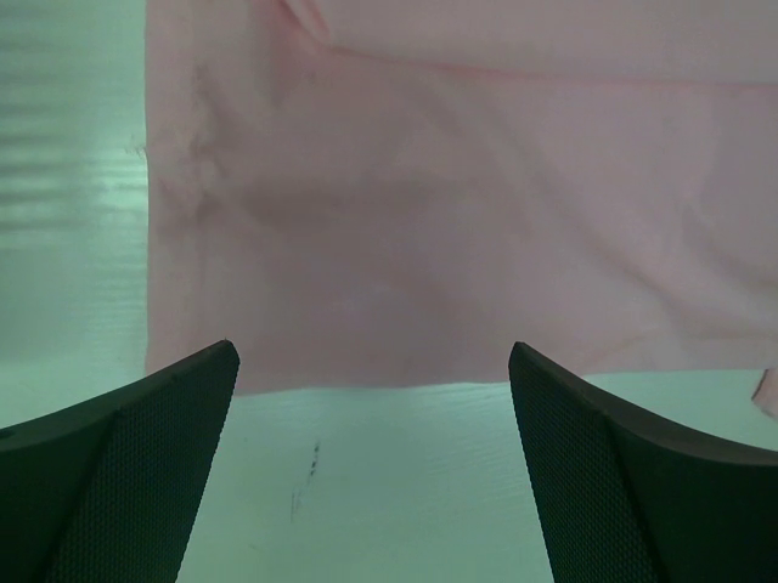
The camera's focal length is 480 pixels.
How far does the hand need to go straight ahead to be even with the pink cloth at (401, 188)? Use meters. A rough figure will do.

about 0.09 m

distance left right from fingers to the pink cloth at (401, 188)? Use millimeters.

11 mm right

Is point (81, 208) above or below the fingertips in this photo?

above

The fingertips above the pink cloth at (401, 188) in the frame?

no

